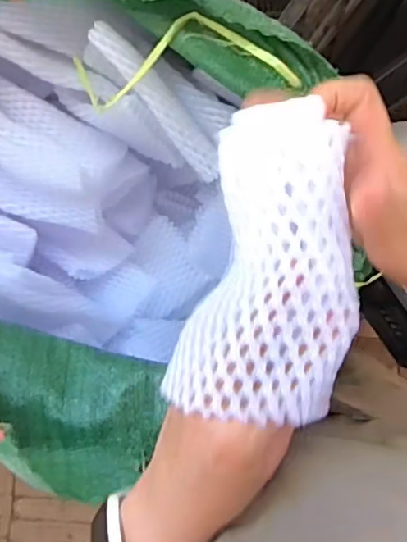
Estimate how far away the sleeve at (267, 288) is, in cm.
26.8
